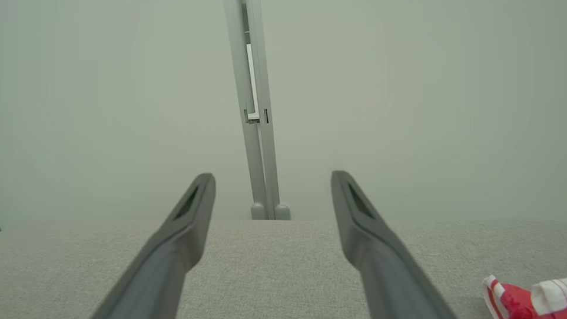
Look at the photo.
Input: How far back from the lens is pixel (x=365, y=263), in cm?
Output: About 8.1 cm.
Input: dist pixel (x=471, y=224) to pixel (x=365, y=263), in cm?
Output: About 43.8 cm.
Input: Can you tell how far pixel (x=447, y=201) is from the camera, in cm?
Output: About 73.6 cm.
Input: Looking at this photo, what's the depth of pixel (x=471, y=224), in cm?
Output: About 43.5 cm.
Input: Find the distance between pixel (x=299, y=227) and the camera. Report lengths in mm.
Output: About 463 mm.
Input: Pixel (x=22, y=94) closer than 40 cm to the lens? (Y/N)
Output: N.
